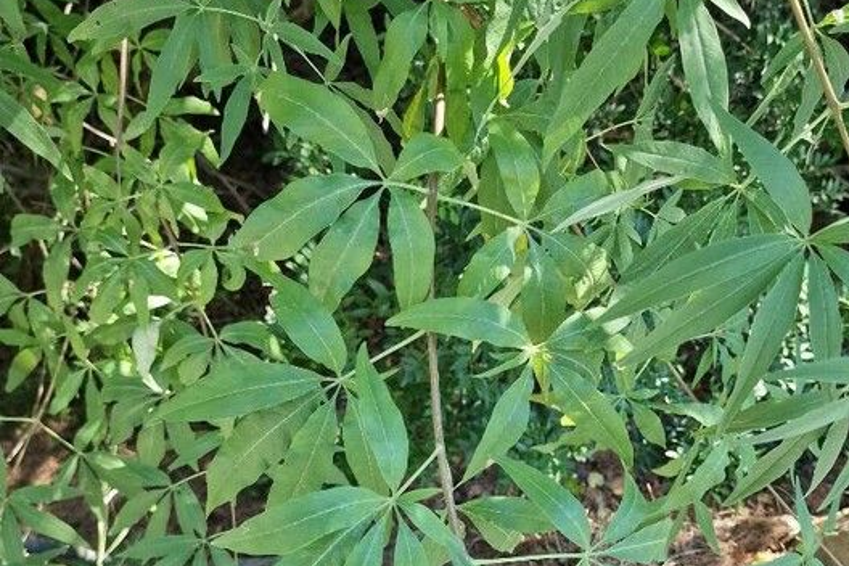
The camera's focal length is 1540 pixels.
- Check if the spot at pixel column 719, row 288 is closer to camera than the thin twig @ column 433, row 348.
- Yes.
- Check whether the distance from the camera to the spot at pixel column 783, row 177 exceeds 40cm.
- Yes.
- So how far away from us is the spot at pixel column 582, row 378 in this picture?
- 79.0cm.
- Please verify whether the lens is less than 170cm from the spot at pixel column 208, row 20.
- Yes.
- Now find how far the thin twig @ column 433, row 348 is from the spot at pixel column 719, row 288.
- 18.3cm.
